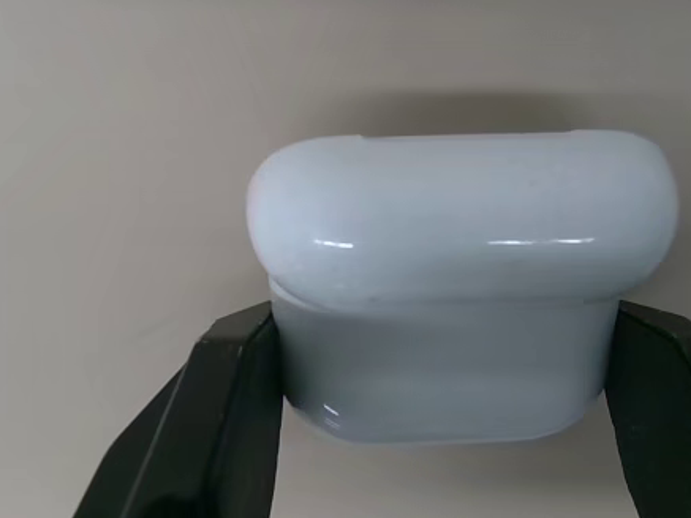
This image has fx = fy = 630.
From where this photo was taken, how far away is the white case @ (460, 289)?
~7.5 centimetres
What's the camera depth reading for the surface at (372, 367)?
~8.5 centimetres
distance from camera to the surface at (587, 382)?
~8.6 centimetres
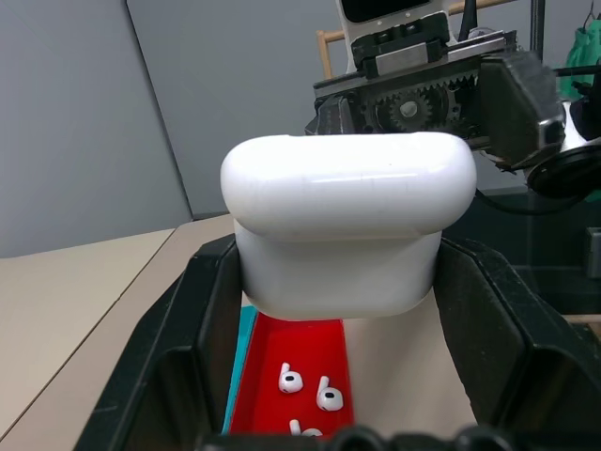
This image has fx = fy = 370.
From where this photo was taken, how far away is the red tray @ (310, 348)?
~30.1 centimetres
What's the camera depth reading for the surface at (321, 349)?
~29.7 centimetres
distance from camera to the surface at (365, 70)?
~14.8 centimetres
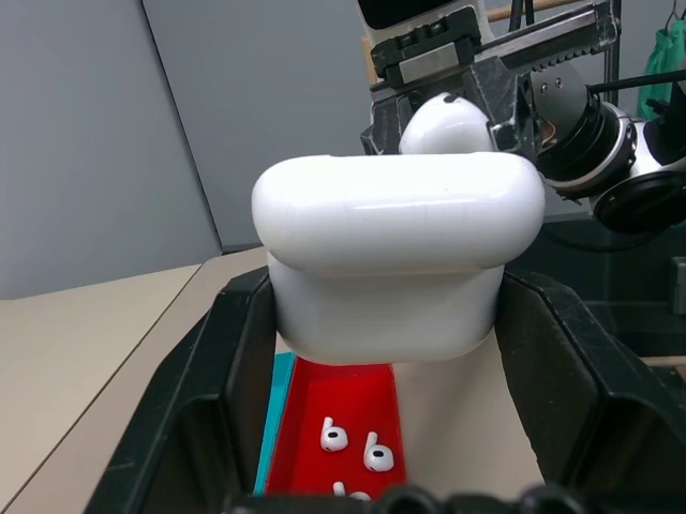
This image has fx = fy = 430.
From where this photo was taken, how far away is the red tray @ (332, 402)?
~30.2 centimetres
What's the camera depth reading for the surface at (534, 293)?
~7.7 centimetres
distance from camera to the surface at (525, 296)?
~8.0 centimetres
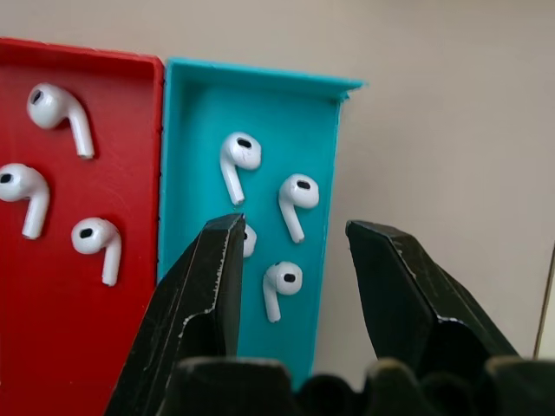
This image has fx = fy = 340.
From where this photo was taken, how far away is the red tray @ (122, 173)?
~14.5 centimetres
What's the camera depth reading for the blue tray @ (200, 104)?
~14.4 centimetres
distance from camera to the surface at (360, 277)?
~9.5 centimetres
